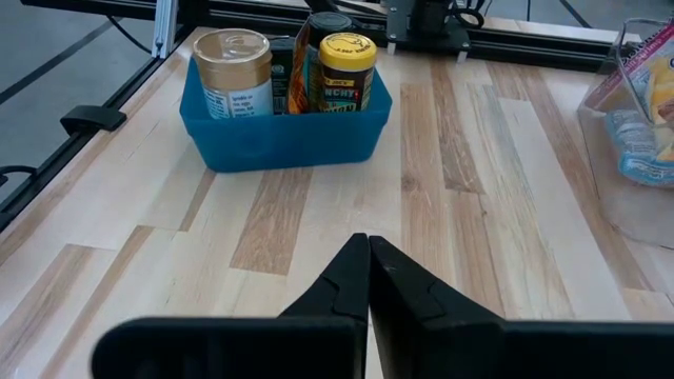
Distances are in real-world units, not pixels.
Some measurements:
Distance, the point at (98, 32) to the point at (528, 73)? Round it. Say it as you would aloud.
Two hundred sixty-seven centimetres
What is the distance between the camera and the point at (405, 302)? Round it. Say it as you would aloud.
Seven centimetres
The point at (138, 296) and the point at (597, 268): which one is nearer to the camera?
The point at (138, 296)
I want to know how far the point at (224, 40) is from the camera. Round it. Say it as you would aloud.
Twenty-seven centimetres
Compute the depth of the point at (96, 219) in camera coordinates. Round it. Say it as you would aloud.
Twenty-eight centimetres
I'm trying to figure out if the point at (528, 73) or the point at (98, 32) is closer to the camera. Which?
The point at (528, 73)
How far is the point at (224, 40) from the point at (405, 302)? Round it. Say it as you would aloud.
Twenty-seven centimetres
